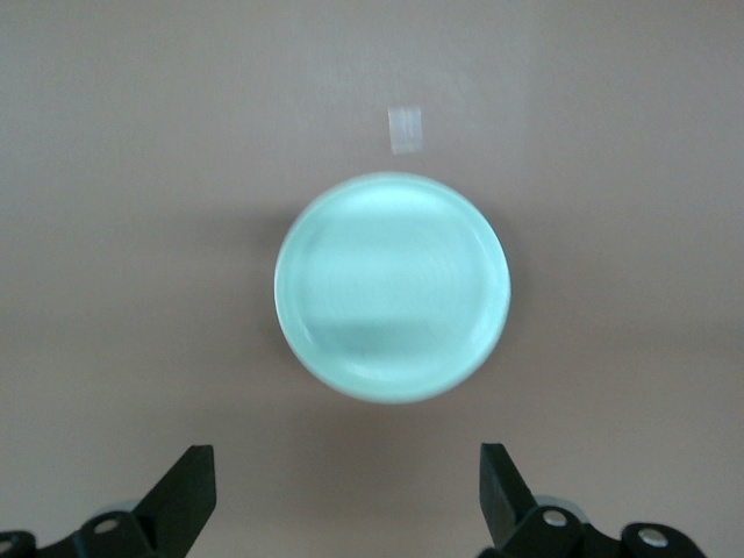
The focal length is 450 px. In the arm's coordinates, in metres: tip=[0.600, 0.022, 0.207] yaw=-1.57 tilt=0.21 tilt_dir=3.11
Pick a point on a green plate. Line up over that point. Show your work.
Green plate: at (391, 278)
Spot straight below the gripper: (364, 283)
Error right in the picture ≈ 0.022 m
Error up in the picture ≈ 0.004 m
Picture right, in the arm's axes = (cos(yaw), sin(yaw)) = (cos(-1.57), sin(-1.57)) = (0.001, -1.000)
Picture up, in the arm's axes = (-sin(yaw), cos(yaw)) = (1.000, 0.001)
Move = error right · picture right + error up · picture up = 0.022 · (0.001, -1.000) + 0.004 · (1.000, 0.001) = (0.004, -0.022) m
Goal = tip + move = (0.600, 0.022) + (0.004, -0.022) = (0.604, 0.000) m
Distance to move = √(0.004² + (-0.022)²) = 0.022 m
Lined up already (within 0.02 m)? 0.022 ≥ 0.02, so no
